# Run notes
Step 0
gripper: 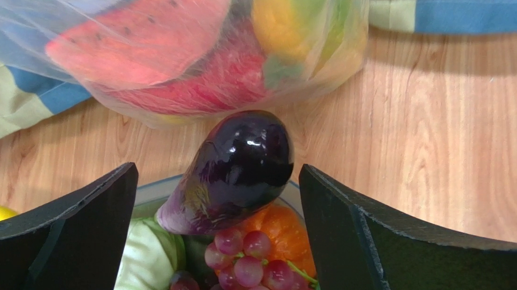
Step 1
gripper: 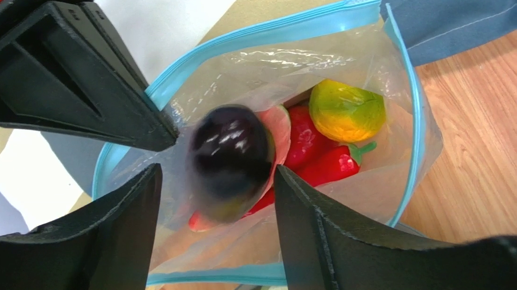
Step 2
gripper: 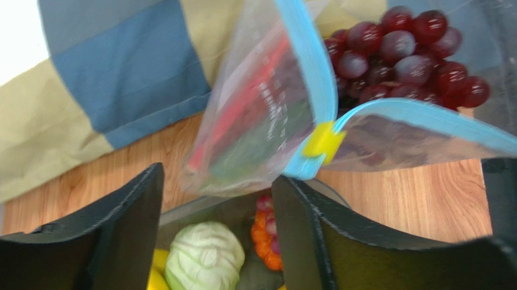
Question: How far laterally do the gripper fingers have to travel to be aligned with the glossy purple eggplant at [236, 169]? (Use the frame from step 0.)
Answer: 0.3 inches right

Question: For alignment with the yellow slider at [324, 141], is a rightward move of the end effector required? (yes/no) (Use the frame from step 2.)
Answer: Yes

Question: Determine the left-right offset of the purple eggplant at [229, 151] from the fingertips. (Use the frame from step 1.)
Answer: 0.2 inches right

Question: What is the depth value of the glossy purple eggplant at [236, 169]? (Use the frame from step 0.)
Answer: 5.0 inches

